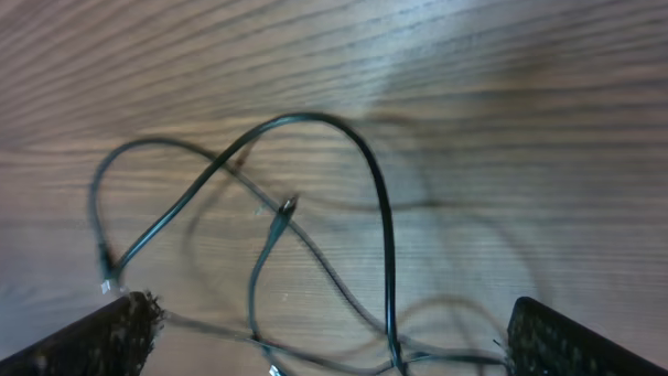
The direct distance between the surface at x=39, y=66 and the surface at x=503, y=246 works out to 33.8 cm.
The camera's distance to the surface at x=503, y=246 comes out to 19.8 cm.
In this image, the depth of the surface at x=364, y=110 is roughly 19.1 cm.
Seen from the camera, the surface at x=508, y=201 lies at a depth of 18.5 cm.
